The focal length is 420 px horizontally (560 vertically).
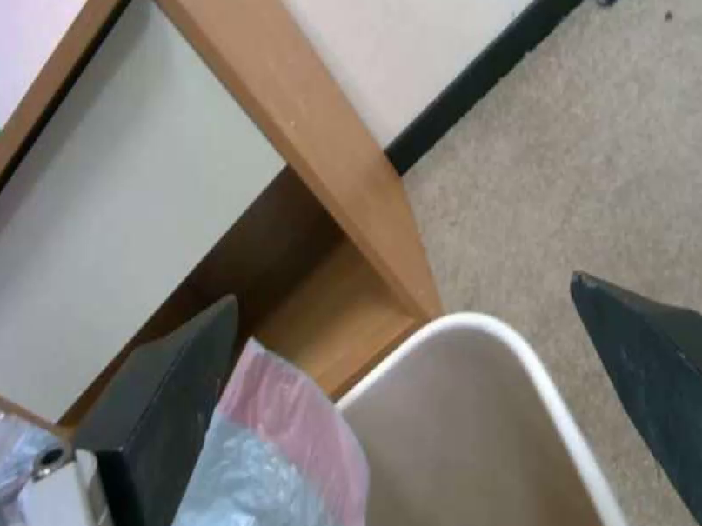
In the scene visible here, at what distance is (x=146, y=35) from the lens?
1.054 feet

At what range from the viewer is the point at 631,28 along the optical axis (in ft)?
1.894

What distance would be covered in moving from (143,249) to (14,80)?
0.408m

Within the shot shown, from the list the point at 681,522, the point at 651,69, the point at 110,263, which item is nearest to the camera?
the point at 681,522

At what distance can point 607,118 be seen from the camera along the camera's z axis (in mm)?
535

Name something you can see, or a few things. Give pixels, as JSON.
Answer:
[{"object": "bag", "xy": [284, 455]}]

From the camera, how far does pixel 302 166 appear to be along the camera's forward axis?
0.396 meters

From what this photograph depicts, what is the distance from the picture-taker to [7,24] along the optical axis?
592 millimetres

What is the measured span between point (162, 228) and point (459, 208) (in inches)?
16.79

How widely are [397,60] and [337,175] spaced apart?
1.030 feet

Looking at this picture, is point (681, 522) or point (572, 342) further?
point (572, 342)

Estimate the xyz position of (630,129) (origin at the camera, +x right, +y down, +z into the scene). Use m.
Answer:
(0.352, -0.126, 0.505)

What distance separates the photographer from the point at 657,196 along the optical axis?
443mm

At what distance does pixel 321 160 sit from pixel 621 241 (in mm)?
336

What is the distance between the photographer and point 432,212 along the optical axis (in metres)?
0.688

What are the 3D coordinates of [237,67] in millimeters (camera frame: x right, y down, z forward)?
(-95, -123, 355)

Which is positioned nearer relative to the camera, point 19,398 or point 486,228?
point 19,398

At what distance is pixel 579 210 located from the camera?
503 millimetres
